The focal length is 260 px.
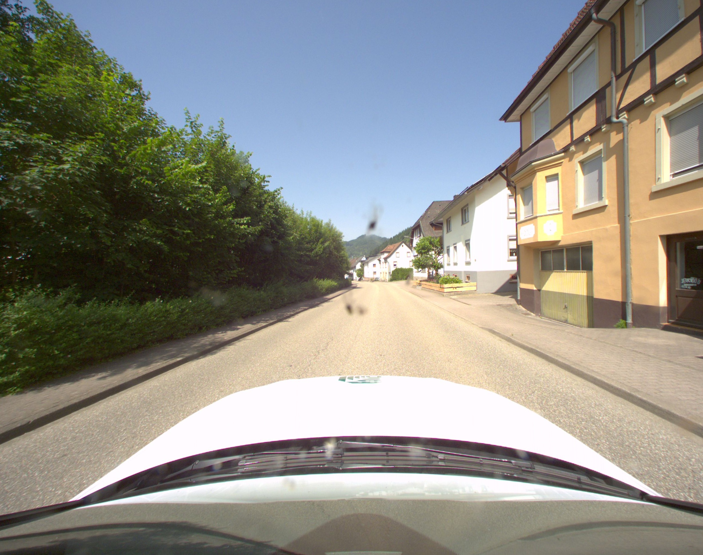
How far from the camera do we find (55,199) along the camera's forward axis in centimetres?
547

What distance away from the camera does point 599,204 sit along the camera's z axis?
7930 mm

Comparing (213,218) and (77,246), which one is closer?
(77,246)

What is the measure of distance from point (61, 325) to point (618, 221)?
12917 mm

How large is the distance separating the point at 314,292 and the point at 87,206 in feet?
51.5

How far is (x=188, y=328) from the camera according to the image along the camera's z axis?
24.4 ft

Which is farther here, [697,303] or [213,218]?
[213,218]

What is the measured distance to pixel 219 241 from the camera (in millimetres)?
10510

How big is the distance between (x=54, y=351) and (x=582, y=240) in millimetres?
13475

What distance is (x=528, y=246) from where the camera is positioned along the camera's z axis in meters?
11.9

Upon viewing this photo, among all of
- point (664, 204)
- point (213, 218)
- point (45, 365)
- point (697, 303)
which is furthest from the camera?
point (213, 218)

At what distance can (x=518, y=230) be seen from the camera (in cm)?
1161

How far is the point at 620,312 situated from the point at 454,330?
4655mm

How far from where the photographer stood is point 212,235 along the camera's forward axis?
1019 centimetres

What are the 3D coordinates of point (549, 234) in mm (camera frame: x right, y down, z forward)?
(7288, -1534, 9947)

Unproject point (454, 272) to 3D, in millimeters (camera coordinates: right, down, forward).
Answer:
(8779, -286, 23581)

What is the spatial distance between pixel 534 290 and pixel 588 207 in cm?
422

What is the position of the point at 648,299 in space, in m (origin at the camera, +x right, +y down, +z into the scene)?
(7.38, 0.60, 6.65)

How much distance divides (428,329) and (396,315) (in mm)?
2970

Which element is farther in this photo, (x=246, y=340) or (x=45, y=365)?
(x=246, y=340)

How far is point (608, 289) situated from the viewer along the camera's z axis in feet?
25.6

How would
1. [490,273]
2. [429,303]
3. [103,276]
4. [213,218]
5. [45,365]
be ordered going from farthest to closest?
[490,273], [429,303], [213,218], [103,276], [45,365]

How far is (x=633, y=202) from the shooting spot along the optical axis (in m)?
6.95
